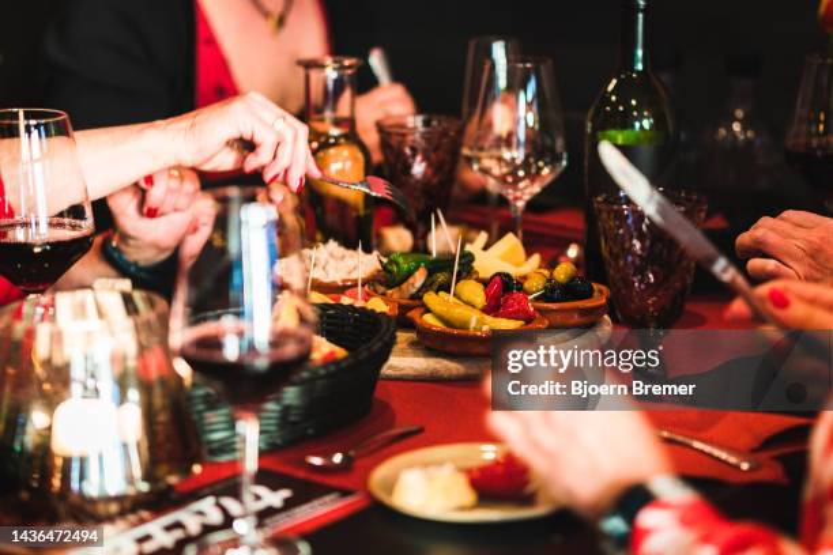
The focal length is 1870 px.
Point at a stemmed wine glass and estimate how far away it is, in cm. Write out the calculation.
Position in the image: (472, 90)
Edges: (486, 36), (489, 234)
Size in the image = √((489 - 486)² + (234 - 36)²) = 198 px
True size ≈ 23.4 cm
Depth = focal length × true size / size in the image = 1870 × 23.4 / 198 = 221.0 cm
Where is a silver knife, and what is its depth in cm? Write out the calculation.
Position in the image: (677, 226)
Edges: (599, 147), (780, 327)
Size in the image = √((780 - 599)² + (327 - 147)²) = 255 px
True size ≈ 18.5 cm
Depth = focal length × true size / size in the image = 1870 × 18.5 / 255 = 135.7 cm
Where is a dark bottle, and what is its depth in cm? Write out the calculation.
Position in the image: (336, 153)
Edges: (327, 56), (347, 246)
Size in the image = √((347 - 327)² + (246 - 56)²) = 191 px
True size ≈ 20.5 cm
Depth = focal length × true size / size in the image = 1870 × 20.5 / 191 = 200.7 cm
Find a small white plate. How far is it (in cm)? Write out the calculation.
Position in the image: (462, 463)
Edges: (374, 468), (558, 506)
Size in the image = √((558 - 374)² + (506 - 468)²) = 188 px
True size ≈ 13.4 cm
Depth = focal length × true size / size in the image = 1870 × 13.4 / 188 = 133.3 cm
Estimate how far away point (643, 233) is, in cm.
159.9
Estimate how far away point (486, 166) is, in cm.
199.7
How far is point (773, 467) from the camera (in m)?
1.383
